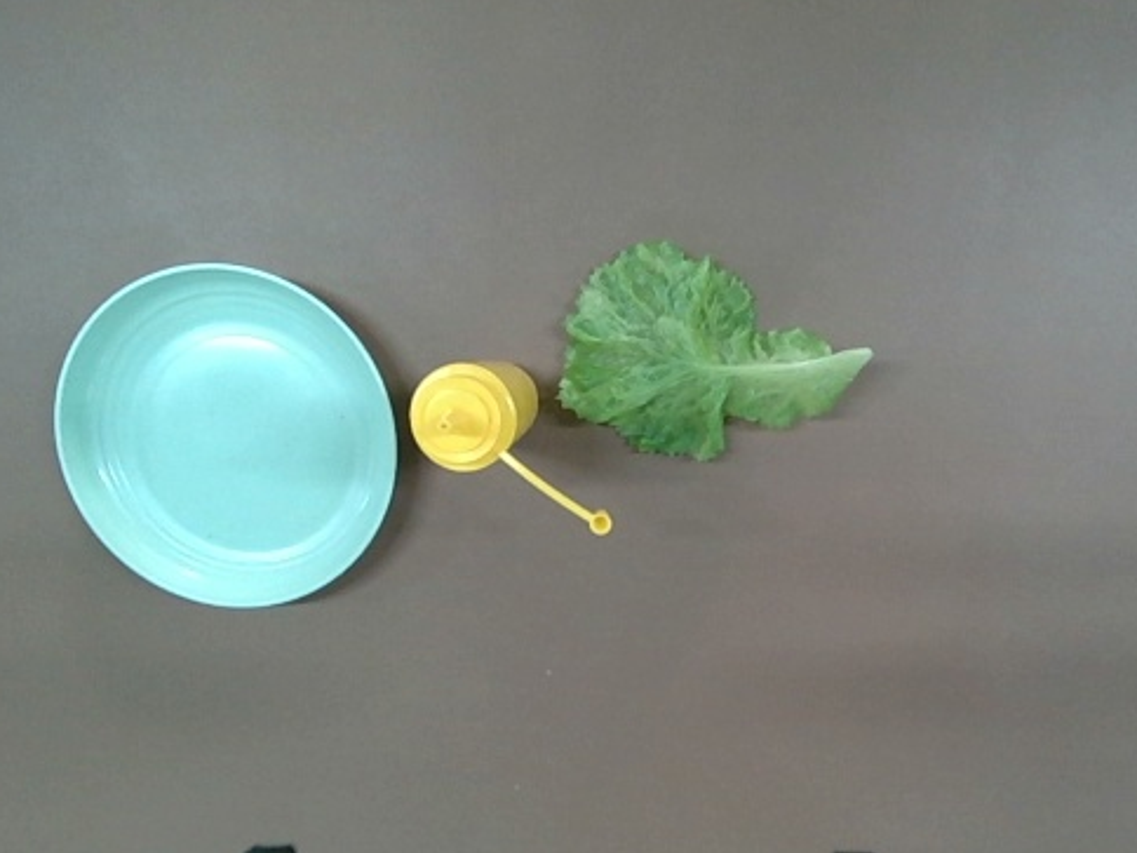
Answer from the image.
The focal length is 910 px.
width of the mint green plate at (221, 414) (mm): 198
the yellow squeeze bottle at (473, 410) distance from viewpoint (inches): 15.5
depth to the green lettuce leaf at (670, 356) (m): 0.519
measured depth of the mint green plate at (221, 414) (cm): 53.9
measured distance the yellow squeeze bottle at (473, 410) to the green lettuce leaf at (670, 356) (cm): 16.1
